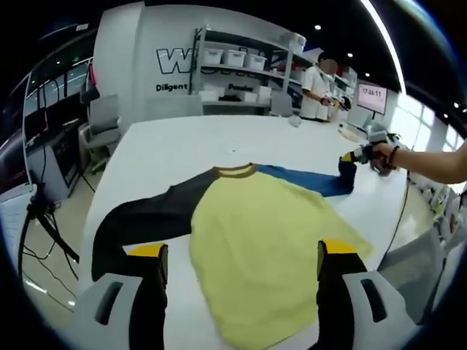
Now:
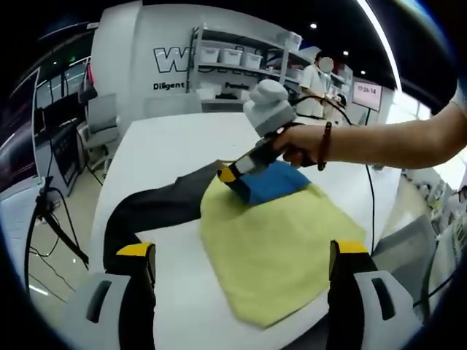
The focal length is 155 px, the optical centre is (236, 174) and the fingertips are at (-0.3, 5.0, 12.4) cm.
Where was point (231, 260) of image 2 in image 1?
[222, 280]
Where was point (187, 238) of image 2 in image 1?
[177, 253]
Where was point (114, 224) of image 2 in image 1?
[103, 235]
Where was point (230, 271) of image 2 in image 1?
[219, 293]
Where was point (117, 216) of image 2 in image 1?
[106, 227]
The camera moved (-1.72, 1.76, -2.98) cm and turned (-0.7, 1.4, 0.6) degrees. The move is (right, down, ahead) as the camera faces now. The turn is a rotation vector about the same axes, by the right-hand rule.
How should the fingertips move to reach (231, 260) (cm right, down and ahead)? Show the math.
In image 1: (222, 280)
Lens distortion: too large to triangulate
Depth by eye ≈ 23.3 cm
Right of the camera ≈ -0.9 cm
Down from the camera ≈ 14.5 cm
From the fingertips = (right, down, depth) - fingertips = (-0.9, 14.5, 23.3) - (-0.3, 5.0, 12.4) = (-0.6, 9.5, 10.9) cm
If I closed now, would that point be between the fingertips? no
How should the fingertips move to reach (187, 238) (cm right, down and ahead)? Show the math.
In image 1: (177, 253)
Lens distortion: too large to triangulate
Depth by eye ≈ 26.0 cm
Right of the camera ≈ -9.1 cm
Down from the camera ≈ 11.7 cm
From the fingertips = (right, down, depth) - fingertips = (-9.1, 11.7, 26.0) - (-0.3, 5.0, 12.4) = (-8.8, 6.7, 13.6) cm
If I closed now, would that point be between the fingertips? no
